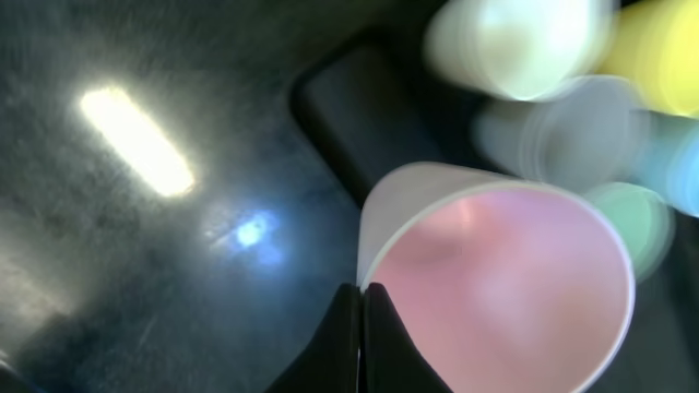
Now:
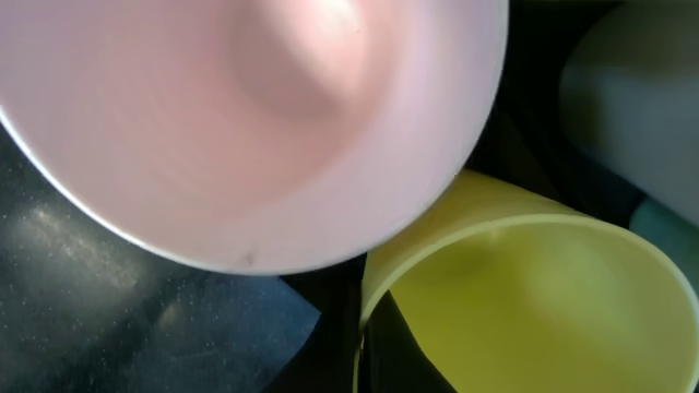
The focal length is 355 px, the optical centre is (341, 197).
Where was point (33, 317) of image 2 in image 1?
[166, 231]
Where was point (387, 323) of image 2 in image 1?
on the gripper
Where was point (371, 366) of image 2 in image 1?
on the gripper
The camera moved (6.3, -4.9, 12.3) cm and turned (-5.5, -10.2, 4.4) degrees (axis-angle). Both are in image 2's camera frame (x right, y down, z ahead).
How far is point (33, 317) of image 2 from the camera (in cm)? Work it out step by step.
In image 1: (166, 231)
Lens distortion: small
Corrected for the turn = (166, 231) rotated by (5.5, 10.2, -4.4) degrees = (241, 206)
Shift in x = 241 - 33 = 208 px
Pixels from centre = 241 - 341 = -100 px
Depth = (focal length * move right - pixels from centre * move ahead) / shift = (355 * 6.3 - (-100) * 12.3) / 208 = (2236.5 - (-1230)) / 208 = 3466.5 / 208 = 16.7 cm
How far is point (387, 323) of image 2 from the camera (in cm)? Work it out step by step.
In image 1: it moves with the camera, so can't triangulate
Depth by eye ≈ 7.6 cm
